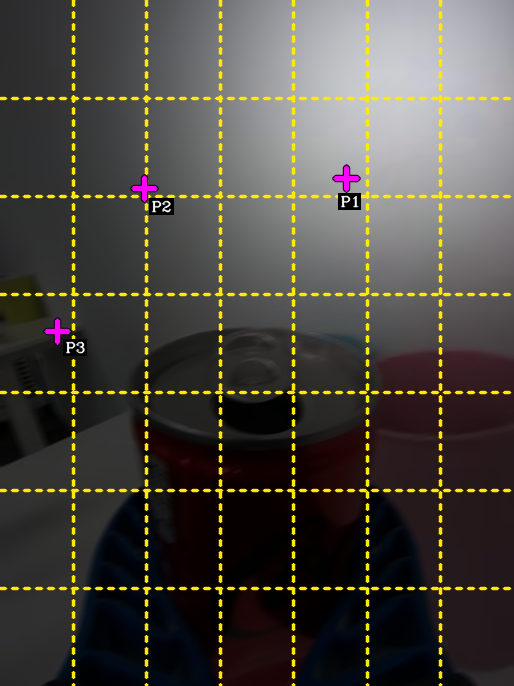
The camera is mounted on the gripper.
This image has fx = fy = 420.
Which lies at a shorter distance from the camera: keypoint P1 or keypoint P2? Keypoint P1.
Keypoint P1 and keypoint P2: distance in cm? 51.4 centimetres.
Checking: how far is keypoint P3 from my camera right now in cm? 164.6 centimetres.
